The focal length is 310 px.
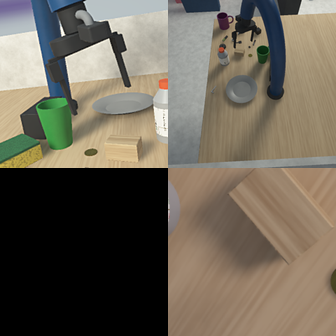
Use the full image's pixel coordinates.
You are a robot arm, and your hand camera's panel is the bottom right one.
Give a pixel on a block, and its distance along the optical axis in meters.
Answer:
(281, 208), 0.182 meters

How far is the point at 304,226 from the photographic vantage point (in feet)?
0.592

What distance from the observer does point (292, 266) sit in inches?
8.70

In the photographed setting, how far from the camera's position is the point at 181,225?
0.237 metres

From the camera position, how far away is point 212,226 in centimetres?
23.1

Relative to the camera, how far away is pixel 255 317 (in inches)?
9.28

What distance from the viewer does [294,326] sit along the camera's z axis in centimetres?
22.9

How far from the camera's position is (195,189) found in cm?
22.9

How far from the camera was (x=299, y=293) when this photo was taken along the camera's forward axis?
0.733 ft
